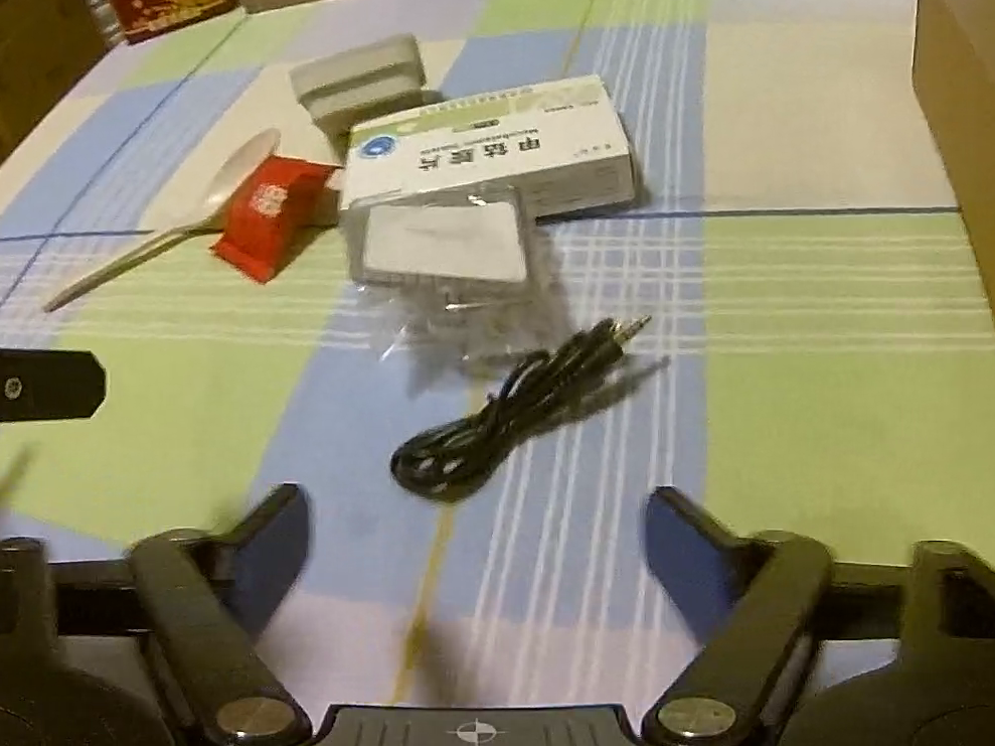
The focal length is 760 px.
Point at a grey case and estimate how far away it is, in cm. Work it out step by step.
Pixel: (362, 82)
Edges: (303, 106), (424, 71)
Span in the image = √((424 - 303)² + (106 - 71)²) = 126 px
Physical span ≈ 6.0 cm
Depth = focal length × physical span / span in the image = 760 × 6.0 / 126 = 36.2 cm
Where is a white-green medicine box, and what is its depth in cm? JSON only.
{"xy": [488, 157], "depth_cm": 30.5}
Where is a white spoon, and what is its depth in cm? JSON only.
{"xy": [168, 238], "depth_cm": 36.8}
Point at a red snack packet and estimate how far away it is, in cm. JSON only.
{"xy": [277, 217], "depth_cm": 32.3}
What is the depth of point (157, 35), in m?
0.586
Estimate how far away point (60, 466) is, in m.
0.267
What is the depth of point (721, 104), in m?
0.343
